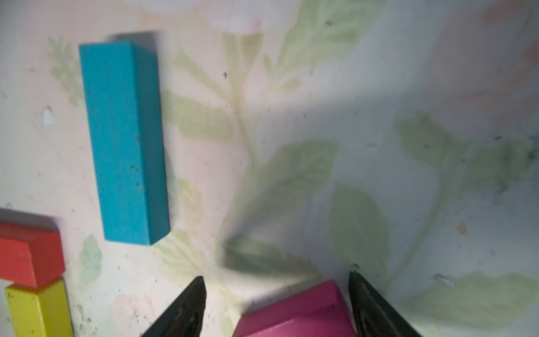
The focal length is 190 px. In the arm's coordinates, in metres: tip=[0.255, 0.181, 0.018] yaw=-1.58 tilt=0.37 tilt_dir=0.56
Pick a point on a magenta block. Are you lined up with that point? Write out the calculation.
Magenta block: at (295, 309)
Where the gripper would land: (274, 272)
Offset right in the image ≈ 0.012 m
Offset up in the image ≈ -0.013 m
Image right, in the arm's axes = (cos(yaw), sin(yaw)) = (cos(-1.58), sin(-1.58)) = (-0.009, -1.000)
Image up, in the arm's axes = (-sin(yaw), cos(yaw)) = (1.000, -0.009)
Move = offset right × image right + offset up × image up = 0.012 × (-0.009, -1.000) + (-0.013) × (1.000, -0.009) = (-0.013, -0.012) m
Target = tip + move = (0.255, 0.181) + (-0.013, -0.012) = (0.242, 0.169) m
Distance to move = √((-0.013)² + (-0.012)²) = 0.018 m
Lined up (within 0.02 m)? 0.018 < 0.02, so yes
